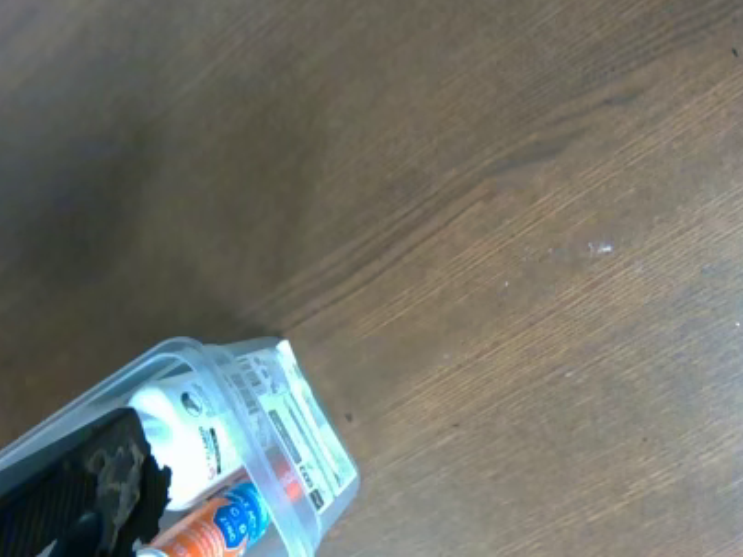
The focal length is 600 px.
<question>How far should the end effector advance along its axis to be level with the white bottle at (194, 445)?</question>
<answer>14.4 centimeters or so.</answer>
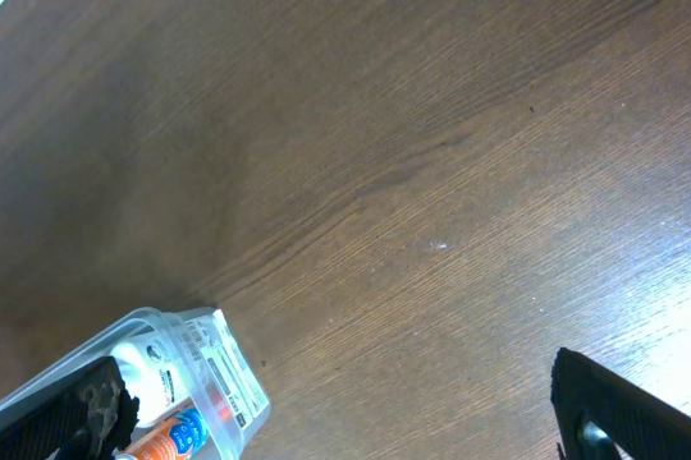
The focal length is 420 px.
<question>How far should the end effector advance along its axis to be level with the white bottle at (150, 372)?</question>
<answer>14.8 centimeters or so.</answer>
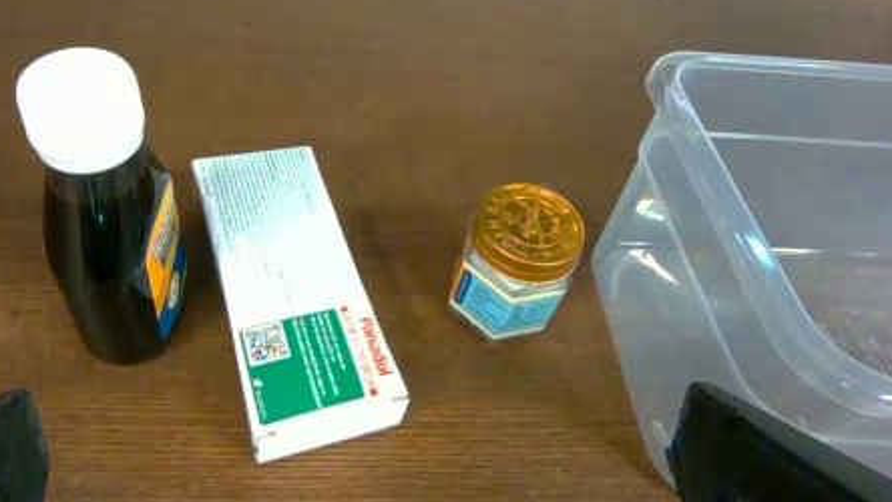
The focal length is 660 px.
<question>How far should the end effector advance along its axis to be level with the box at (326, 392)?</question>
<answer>8.7 centimeters or so.</answer>
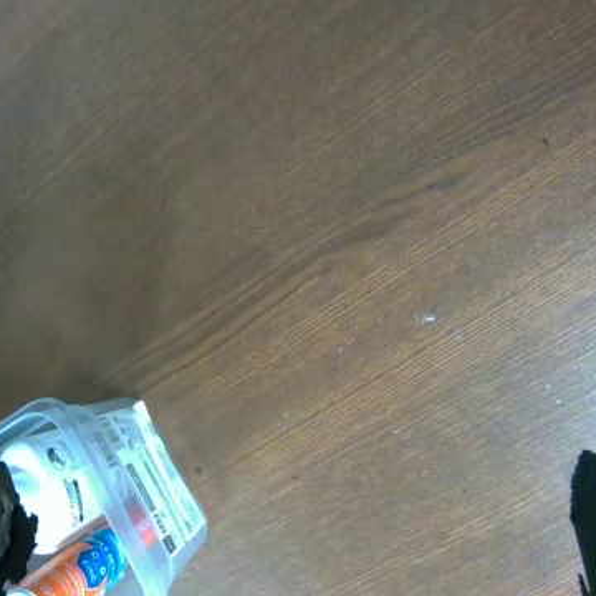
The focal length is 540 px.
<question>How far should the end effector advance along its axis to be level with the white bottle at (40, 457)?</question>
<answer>15.4 centimeters or so.</answer>
